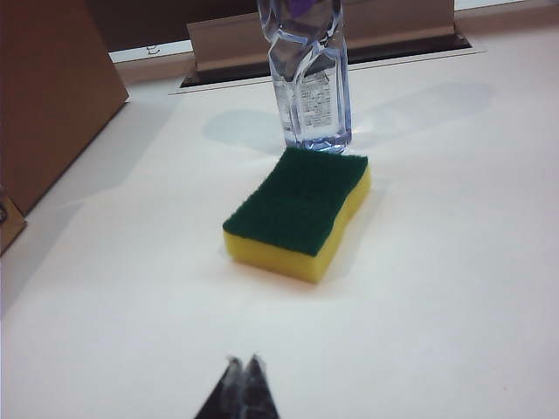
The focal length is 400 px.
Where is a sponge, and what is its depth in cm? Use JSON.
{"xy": [286, 230], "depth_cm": 25.4}
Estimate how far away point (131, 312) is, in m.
0.258
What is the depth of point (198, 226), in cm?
31.2
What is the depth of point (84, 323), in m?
0.258
